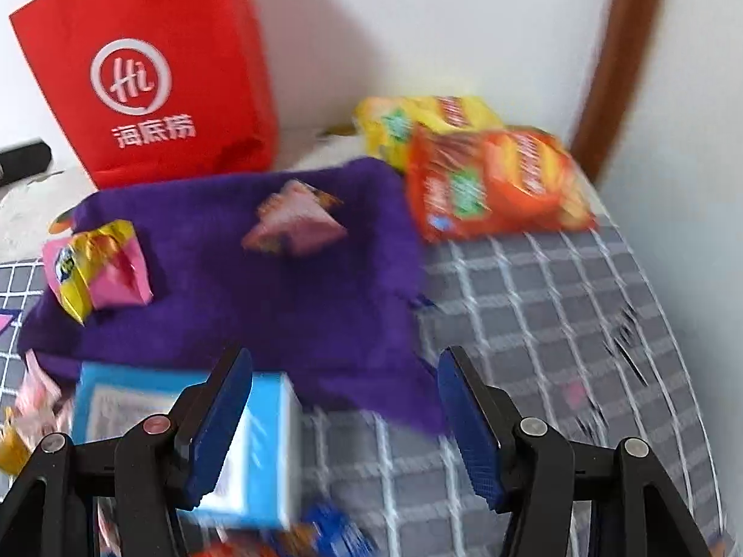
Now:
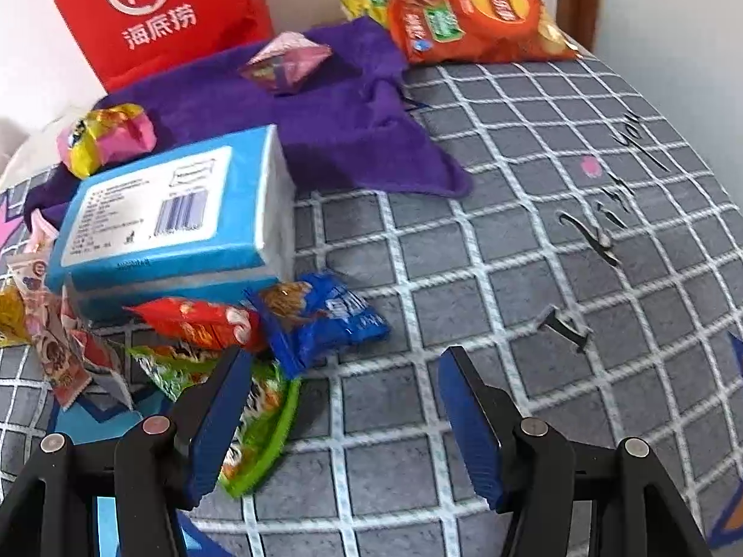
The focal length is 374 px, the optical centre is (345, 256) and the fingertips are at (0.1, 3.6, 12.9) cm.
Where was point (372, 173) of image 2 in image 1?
[374, 405]
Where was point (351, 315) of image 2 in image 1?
[348, 548]
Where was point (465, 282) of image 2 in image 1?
[442, 520]
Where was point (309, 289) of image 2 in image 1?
[318, 533]
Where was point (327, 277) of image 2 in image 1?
[332, 517]
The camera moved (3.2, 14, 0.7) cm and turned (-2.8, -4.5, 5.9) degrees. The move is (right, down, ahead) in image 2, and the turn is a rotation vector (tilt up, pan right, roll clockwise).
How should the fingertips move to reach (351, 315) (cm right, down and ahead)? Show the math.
Match in image 1: (348, 548)
Lens distortion: too large to triangulate
Depth ≈ 17.5 cm
Right of the camera = (x − centre x) × depth / focal length = (351 − 345) × 17.5 / 374 = 0.3 cm
Down from the camera = (y − centre y) × depth / focal length = (315 − 256) × 17.5 / 374 = 2.8 cm
Offset = (right, down, depth) − fingertips = (0.3, 2.8, 17.5) − (0.1, 3.6, 12.9) = (0.2, -0.8, 4.6) cm
If I closed now, would that point be between the fingertips? no
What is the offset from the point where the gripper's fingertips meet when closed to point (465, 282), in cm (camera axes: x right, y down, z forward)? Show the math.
Match in image 1: (442, 520)
Lens distortion: too large to triangulate
Depth ≈ 19.1 cm
Right of the camera ≈ 6.4 cm
Down from the camera ≈ 1.4 cm
Offset = (right, down, depth) − fingertips = (6.4, 1.4, 19.1) − (0.1, 3.6, 12.9) = (6.3, -2.2, 6.2) cm
If I closed now, would that point be between the fingertips? no
